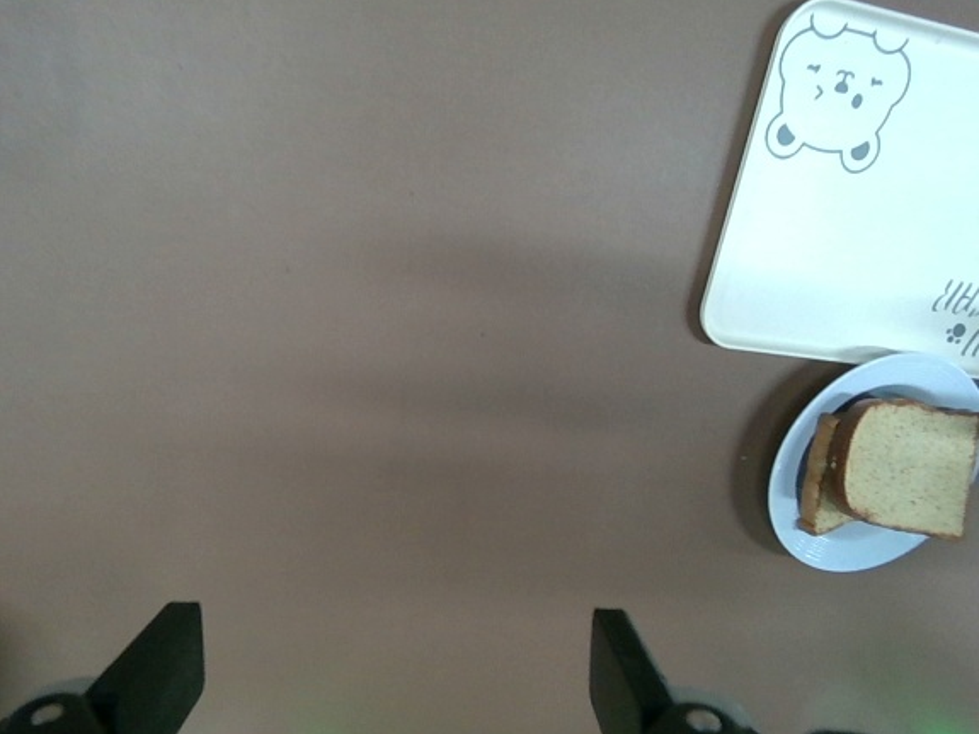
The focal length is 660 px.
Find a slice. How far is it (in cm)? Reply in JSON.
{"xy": [901, 460], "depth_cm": 54.7}
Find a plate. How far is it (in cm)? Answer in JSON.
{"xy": [923, 377], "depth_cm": 57.3}
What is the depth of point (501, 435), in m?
0.551
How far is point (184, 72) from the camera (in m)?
0.426
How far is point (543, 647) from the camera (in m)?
0.631
